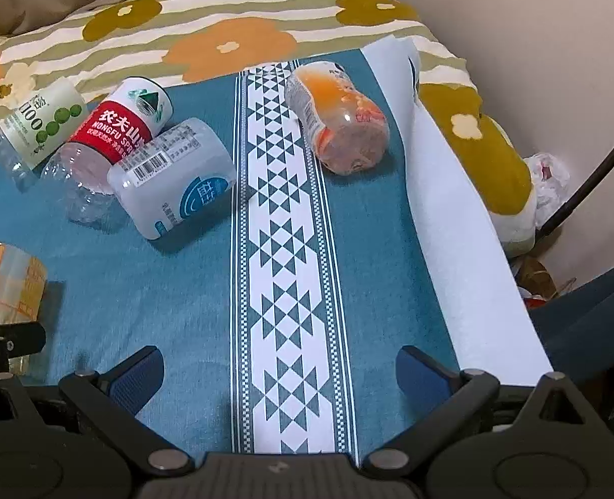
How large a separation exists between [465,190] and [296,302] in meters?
0.12

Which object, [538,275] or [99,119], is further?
[538,275]

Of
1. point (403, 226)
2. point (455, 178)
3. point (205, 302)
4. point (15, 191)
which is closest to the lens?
point (455, 178)

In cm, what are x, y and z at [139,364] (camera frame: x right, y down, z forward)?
(-5.4, 3.7, 10.8)

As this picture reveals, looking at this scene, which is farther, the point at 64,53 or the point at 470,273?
the point at 64,53

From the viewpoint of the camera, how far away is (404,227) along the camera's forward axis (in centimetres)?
25.9

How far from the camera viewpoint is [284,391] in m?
0.20

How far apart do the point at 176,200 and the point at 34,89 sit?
0.90 metres

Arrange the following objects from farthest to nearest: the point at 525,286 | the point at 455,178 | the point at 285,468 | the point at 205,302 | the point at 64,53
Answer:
the point at 64,53 > the point at 525,286 > the point at 205,302 > the point at 455,178 > the point at 285,468

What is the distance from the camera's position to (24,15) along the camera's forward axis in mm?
971

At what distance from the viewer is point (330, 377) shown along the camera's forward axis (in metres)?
0.21

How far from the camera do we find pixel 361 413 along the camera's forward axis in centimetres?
19.6

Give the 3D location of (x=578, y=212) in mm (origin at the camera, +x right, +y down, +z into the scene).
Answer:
(538, -77, 597)

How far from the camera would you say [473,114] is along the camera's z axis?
1.588ft

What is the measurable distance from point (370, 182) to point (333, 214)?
1.64 inches

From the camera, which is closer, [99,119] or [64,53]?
[99,119]

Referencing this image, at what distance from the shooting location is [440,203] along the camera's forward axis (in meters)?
0.21

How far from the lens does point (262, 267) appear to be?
245 millimetres

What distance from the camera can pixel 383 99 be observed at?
33.4cm

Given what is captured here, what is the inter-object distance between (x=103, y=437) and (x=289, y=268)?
0.19 m

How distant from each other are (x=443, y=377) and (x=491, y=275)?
0.339ft

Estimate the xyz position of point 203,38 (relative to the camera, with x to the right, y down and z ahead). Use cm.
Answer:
(-23.1, -49.3, 74.9)

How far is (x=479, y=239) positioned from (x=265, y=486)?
18.0 cm
